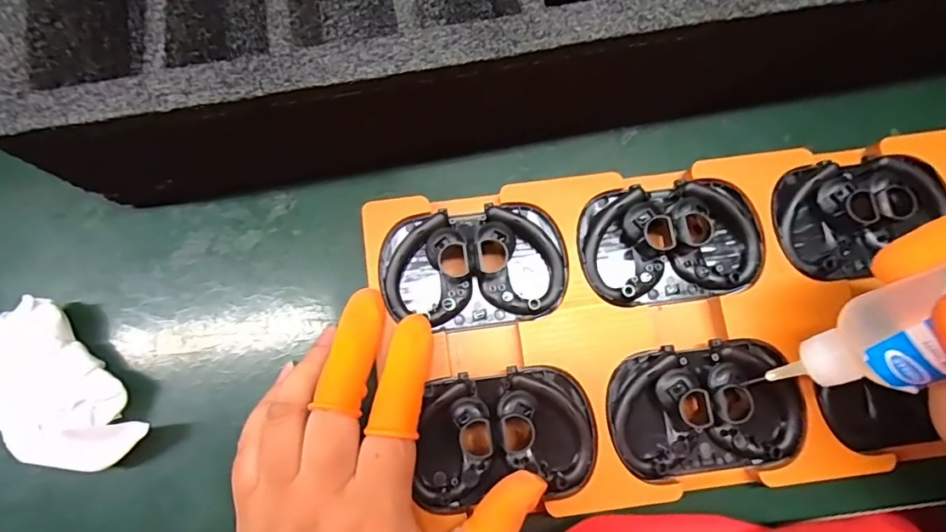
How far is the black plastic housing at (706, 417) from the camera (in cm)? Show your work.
Endpoints: (607, 409), (804, 409)
Physical size: about 9.1 cm
Apparent size = 804 - 607 = 197 px
Focal length: about 520 px
Distance from the camera = focal length * physical size / apparent size = 520 * 9.1 / 197 = 24.0 cm
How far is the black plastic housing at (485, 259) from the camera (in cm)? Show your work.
Endpoints: (381, 276), (565, 255)
Physical size: about 9.0 cm
Apparent size = sqrt((565 - 381)^2 + (276 - 255)^2) = 185 px
Distance from the camera = focal length * physical size / apparent size = 520 * 9.0 / 185 = 25.3 cm
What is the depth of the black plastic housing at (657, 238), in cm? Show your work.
Endpoints: (579, 252), (759, 230)
Physical size: about 8.9 cm
Apparent size = sqrt((759 - 579)^2 + (252 - 230)^2) = 181 px
Distance from the camera = focal length * physical size / apparent size = 520 * 8.9 / 181 = 25.6 cm
